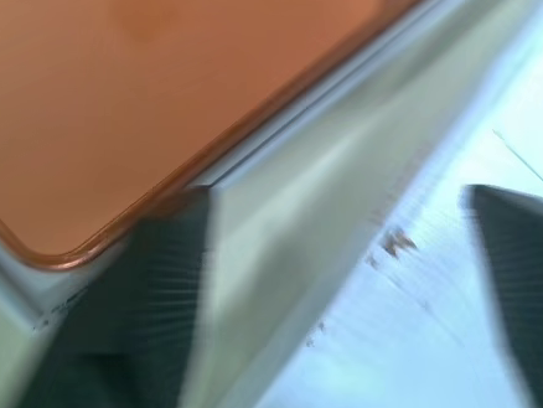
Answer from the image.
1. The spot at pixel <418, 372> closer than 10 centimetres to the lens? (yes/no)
No.
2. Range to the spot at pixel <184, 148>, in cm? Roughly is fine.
11 centimetres.
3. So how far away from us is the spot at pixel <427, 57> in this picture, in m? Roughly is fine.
0.14 metres.
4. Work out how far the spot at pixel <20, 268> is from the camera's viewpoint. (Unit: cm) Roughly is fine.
11 centimetres.
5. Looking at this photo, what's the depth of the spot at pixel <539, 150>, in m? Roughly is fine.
0.15 metres.
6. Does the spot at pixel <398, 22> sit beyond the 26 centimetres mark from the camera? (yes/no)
No.
